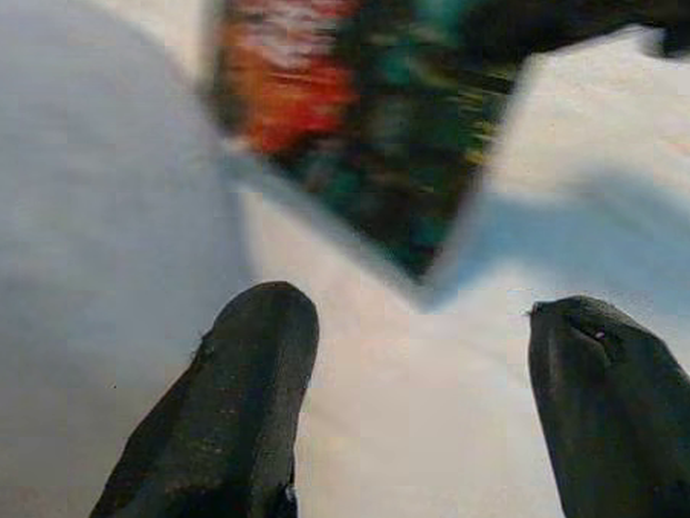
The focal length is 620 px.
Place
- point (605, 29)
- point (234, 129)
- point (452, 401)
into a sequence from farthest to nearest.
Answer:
point (234, 129) > point (452, 401) > point (605, 29)

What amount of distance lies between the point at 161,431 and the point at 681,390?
0.191ft

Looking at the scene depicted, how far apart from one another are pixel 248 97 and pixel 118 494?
30.7cm

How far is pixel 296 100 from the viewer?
1.046ft

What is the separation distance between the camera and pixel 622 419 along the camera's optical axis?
6.9cm

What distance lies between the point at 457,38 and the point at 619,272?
0.121 m

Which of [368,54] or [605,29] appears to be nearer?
[605,29]

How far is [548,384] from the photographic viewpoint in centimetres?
9.5

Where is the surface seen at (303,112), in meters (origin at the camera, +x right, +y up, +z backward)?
(-0.021, 0.074, -0.317)

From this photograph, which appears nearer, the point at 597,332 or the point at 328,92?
the point at 597,332

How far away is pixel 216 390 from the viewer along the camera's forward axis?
0.071 metres

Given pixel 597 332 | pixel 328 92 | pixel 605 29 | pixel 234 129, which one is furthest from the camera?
pixel 234 129

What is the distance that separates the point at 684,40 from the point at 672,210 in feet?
0.371

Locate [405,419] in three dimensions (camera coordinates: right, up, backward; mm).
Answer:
(24, -64, -244)

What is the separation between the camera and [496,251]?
282 millimetres

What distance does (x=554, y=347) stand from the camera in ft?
0.301

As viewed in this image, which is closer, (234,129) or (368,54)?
(368,54)

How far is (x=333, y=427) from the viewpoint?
0.248 m

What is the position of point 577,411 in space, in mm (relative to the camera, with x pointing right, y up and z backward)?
(31, -21, -82)

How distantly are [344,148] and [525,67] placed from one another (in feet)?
0.333

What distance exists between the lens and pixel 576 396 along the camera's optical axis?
8.2cm

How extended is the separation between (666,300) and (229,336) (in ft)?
0.749

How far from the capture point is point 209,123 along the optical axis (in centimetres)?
36.6
